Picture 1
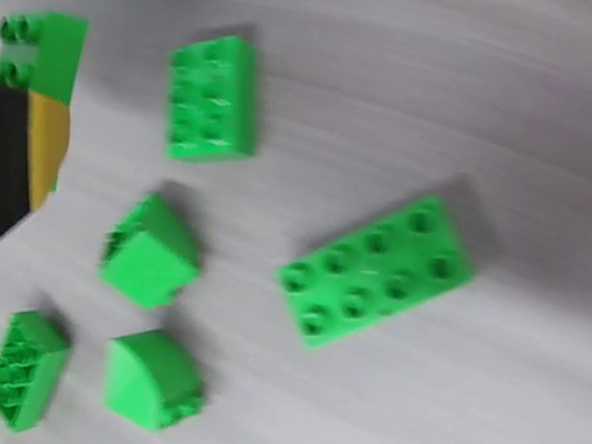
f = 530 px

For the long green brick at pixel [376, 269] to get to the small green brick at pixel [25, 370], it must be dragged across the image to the left.
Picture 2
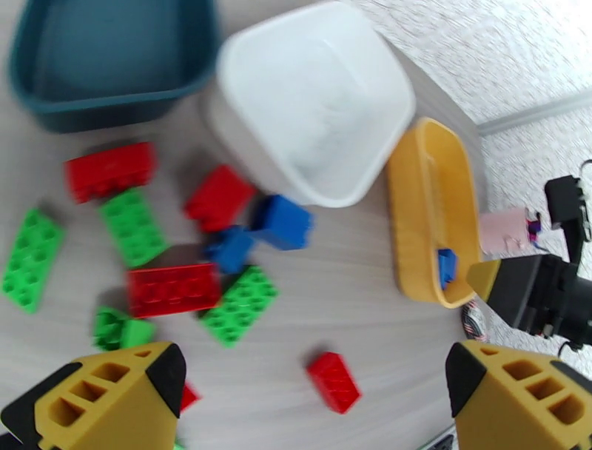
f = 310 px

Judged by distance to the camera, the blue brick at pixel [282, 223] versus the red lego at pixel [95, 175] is farther.
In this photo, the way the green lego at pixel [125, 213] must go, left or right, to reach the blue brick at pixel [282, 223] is right.
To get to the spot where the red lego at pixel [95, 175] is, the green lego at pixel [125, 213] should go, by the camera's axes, 13 mm to the left, 24 mm up and 21 mm back.
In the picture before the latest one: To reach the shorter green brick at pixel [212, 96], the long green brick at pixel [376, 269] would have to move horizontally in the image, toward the left.
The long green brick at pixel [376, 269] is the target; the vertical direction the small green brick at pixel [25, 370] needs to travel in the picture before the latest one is up.
